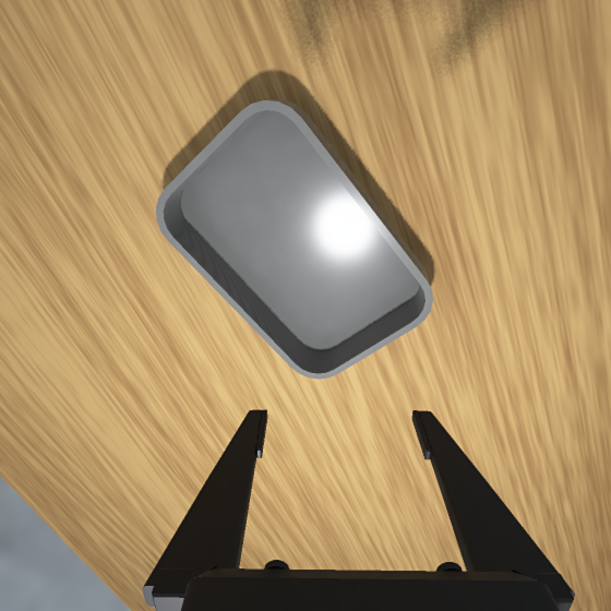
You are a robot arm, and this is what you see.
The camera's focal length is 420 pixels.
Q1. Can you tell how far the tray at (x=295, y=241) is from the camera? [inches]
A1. The tray at (x=295, y=241) sits about 15.2 in away.

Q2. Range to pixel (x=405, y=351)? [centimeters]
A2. The depth is 43.0 cm.

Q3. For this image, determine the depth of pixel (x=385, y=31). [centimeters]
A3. Close to 30.7 cm.

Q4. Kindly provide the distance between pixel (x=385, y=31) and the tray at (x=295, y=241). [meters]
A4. Best guess: 0.177 m.

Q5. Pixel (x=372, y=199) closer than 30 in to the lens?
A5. Yep.

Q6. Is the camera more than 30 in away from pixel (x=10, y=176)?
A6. Nope.

